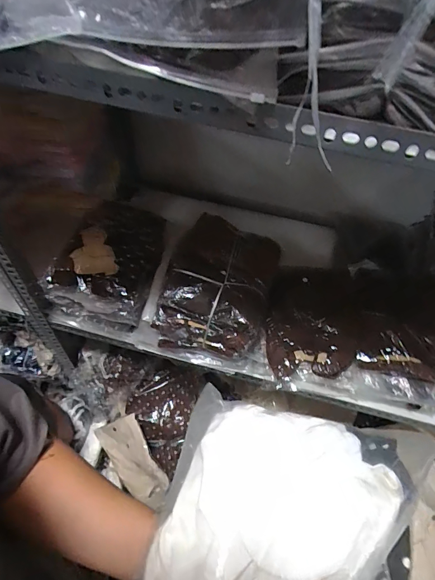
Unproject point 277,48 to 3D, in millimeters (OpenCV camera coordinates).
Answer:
(53, -215, 313)

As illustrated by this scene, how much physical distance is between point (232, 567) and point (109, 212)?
33.63 inches

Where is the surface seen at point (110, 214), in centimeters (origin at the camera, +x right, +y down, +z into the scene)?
(-28.4, -20.1, 93.2)

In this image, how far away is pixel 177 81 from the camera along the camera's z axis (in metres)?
0.340

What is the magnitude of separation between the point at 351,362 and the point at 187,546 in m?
0.613

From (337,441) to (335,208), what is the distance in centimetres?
127.2

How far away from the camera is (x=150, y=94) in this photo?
1.217ft

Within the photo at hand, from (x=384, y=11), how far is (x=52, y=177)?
1039 mm

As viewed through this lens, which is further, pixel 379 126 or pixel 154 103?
pixel 154 103

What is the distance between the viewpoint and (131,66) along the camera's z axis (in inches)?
13.16

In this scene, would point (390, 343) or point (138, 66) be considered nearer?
point (138, 66)

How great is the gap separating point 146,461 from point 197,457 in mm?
833

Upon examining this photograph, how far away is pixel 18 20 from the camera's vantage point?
1.046 ft

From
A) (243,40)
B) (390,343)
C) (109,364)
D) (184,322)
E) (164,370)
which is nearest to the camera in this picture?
(243,40)

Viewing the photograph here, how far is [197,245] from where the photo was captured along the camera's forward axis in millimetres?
871

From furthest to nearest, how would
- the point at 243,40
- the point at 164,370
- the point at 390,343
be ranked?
1. the point at 164,370
2. the point at 390,343
3. the point at 243,40

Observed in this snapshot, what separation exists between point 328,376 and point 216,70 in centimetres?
64.0

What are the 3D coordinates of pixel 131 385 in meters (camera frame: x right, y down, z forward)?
(-0.259, 0.288, 1.061)

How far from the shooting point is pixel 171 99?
36.0 cm

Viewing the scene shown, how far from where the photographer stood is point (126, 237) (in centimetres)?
89.7

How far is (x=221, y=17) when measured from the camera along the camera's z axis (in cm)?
29.1

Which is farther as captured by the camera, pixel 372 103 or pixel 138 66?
pixel 372 103

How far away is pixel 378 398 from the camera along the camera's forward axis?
80.9 cm
